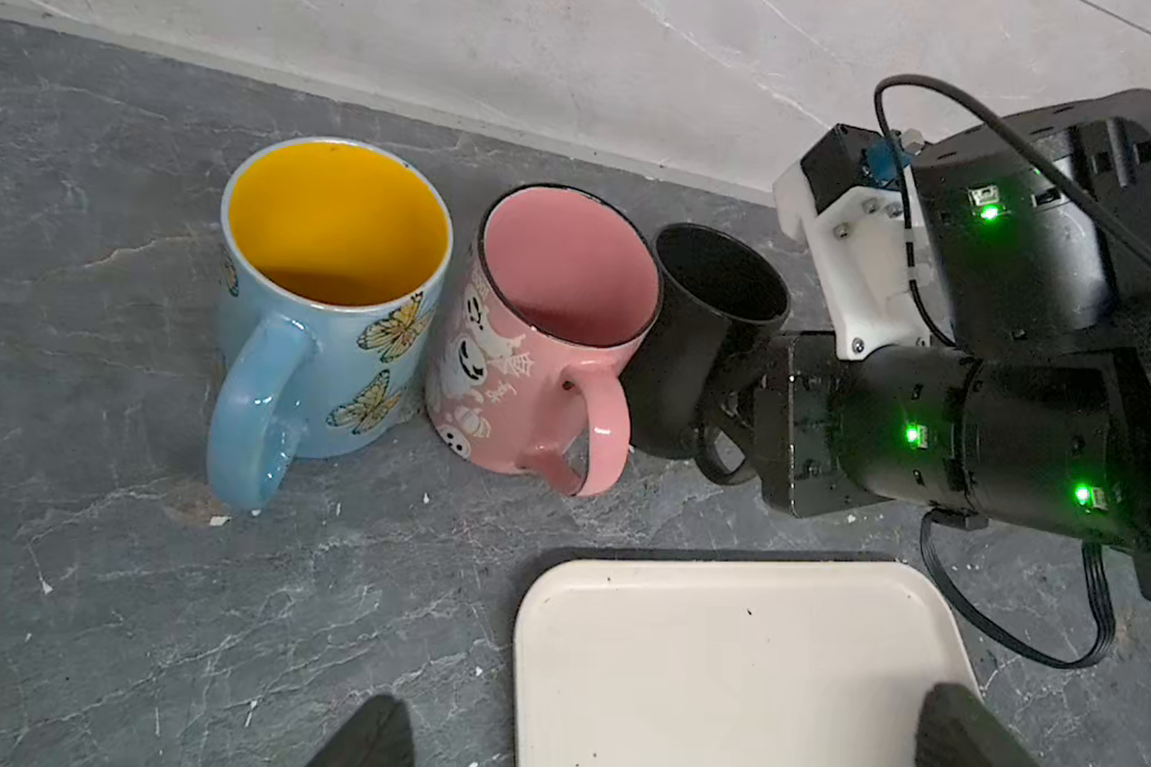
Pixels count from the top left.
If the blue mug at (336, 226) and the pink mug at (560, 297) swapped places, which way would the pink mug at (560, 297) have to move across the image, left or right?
left
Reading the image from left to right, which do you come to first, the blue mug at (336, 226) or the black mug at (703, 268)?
the blue mug
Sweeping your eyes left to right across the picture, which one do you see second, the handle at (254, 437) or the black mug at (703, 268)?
the black mug
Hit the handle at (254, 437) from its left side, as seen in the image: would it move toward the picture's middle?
yes
